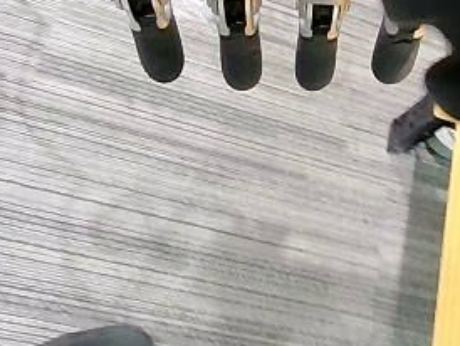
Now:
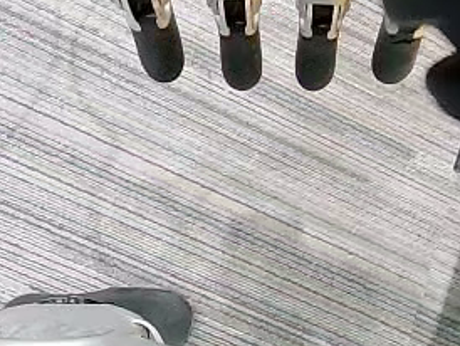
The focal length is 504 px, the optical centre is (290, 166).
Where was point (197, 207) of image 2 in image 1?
[139, 235]
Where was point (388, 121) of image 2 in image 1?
[316, 117]
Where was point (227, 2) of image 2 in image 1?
on the gripper
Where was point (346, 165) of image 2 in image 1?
[282, 166]
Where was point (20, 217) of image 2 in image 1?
out of view
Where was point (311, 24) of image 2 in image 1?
on the gripper
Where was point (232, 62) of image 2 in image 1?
on the gripper
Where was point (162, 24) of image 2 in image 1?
on the gripper
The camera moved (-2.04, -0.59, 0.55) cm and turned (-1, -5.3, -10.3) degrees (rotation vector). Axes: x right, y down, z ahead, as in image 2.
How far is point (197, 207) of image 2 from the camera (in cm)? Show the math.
In image 1: (139, 235)
Lens distortion: small
Corrected for the turn = (139, 235) rotated by (1, 5.3, 10.3) degrees = (180, 201)
Shift in x = 180 - 197 = -17 px
Pixels from centre = 180 - 290 = -110 px
Depth = (focal length * move right - pixels from centre * move ahead) / shift = (504 * (-2.04) - (-110) * 0.55) / (-17) = (-1028.16 - (-60.5)) / (-17) = -967.66 / (-17) = 56.9 cm
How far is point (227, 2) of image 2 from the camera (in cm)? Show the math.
In image 1: it moves with the camera, so can't triangulate
Depth ~ 16.7 cm
